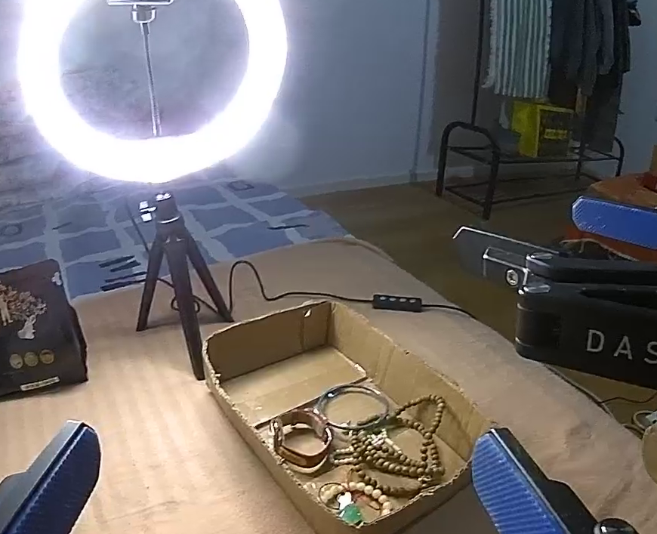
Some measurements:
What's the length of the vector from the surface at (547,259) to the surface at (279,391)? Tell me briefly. Looks like 38.0 centimeters.
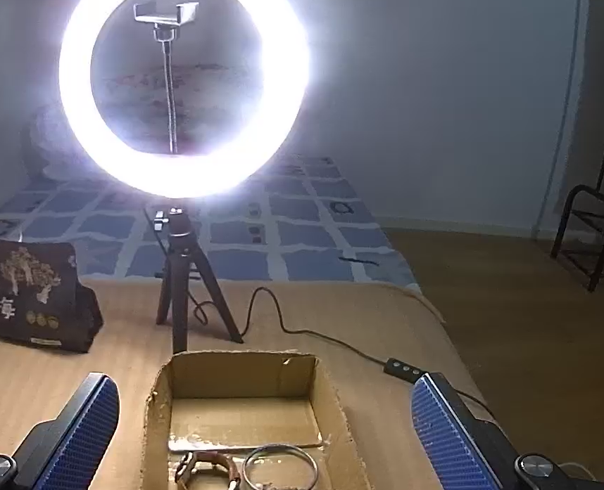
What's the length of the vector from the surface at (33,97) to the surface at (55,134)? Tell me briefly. Looks like 17.0 centimeters.
